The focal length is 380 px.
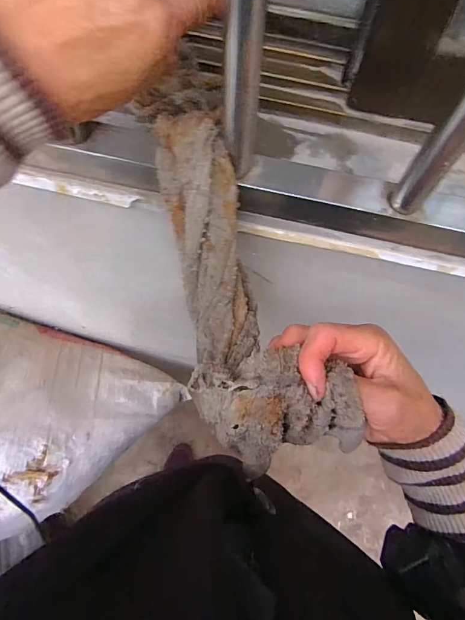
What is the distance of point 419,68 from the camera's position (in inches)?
10.06

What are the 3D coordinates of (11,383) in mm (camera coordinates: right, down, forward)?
(-346, 113, 615)

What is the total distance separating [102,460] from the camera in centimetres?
66.8

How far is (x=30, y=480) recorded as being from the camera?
605mm

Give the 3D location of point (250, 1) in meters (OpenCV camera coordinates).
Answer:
(0.008, -0.136, 0.163)

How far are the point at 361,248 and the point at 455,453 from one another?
15.6cm

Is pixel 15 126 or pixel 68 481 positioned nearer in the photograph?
pixel 15 126

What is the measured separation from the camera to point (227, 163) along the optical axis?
0.244 meters

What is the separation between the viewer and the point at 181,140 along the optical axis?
0.811 feet

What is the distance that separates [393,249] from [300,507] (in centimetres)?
34.2

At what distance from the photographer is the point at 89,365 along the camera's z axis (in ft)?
2.315

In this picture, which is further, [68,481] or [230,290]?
[68,481]

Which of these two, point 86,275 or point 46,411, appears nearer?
point 86,275

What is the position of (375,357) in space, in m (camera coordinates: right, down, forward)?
(0.088, 0.028, 0.234)

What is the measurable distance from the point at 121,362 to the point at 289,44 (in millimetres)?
590

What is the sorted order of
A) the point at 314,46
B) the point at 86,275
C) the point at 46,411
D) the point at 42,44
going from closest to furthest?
the point at 42,44, the point at 314,46, the point at 86,275, the point at 46,411

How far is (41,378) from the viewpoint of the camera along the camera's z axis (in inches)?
25.41

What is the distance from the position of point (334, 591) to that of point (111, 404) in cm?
44.3

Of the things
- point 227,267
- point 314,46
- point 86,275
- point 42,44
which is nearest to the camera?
point 42,44

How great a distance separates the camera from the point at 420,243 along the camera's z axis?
28.1 centimetres

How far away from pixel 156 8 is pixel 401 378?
0.749ft

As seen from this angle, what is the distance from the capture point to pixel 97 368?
2.330 feet

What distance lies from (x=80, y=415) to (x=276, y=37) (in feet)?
1.989
